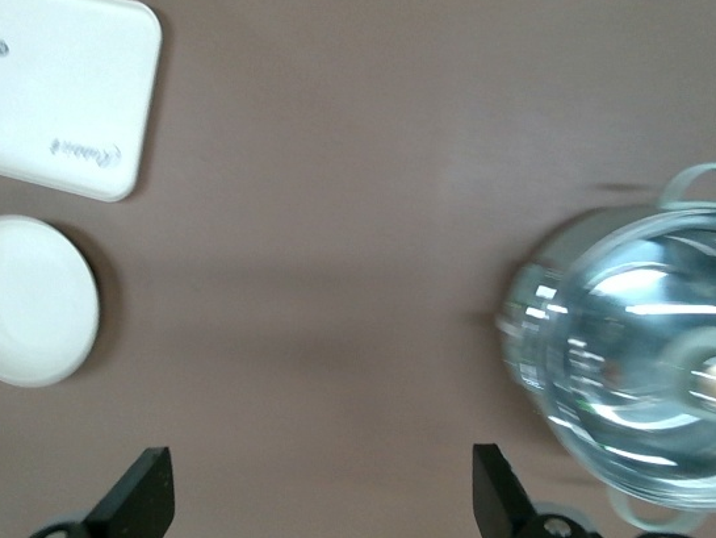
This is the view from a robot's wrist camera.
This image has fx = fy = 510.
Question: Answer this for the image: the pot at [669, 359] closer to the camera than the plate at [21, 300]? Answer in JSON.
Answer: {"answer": true}

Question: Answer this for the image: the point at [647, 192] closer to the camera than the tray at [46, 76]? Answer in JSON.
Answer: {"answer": true}

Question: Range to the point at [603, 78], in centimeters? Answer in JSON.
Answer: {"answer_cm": 49.9}

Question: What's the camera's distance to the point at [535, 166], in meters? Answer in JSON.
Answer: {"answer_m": 0.518}

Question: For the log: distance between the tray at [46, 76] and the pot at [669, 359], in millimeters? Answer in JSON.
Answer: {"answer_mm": 691}

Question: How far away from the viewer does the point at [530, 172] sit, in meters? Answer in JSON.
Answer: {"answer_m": 0.519}

